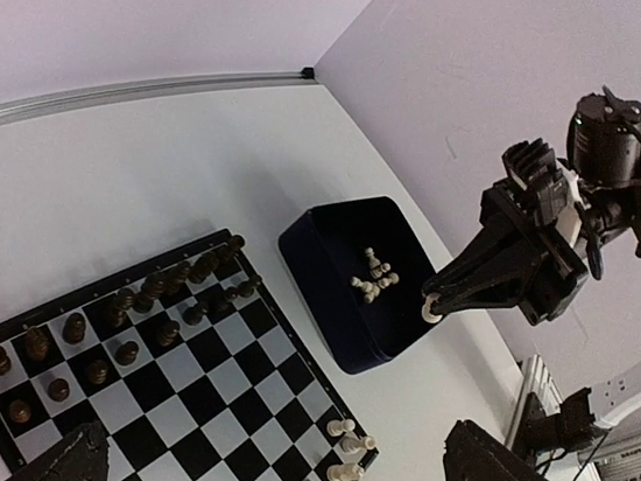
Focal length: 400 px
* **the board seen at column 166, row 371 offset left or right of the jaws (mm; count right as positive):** -87
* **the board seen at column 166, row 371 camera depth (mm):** 294
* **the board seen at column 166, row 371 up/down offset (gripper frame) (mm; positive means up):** -126
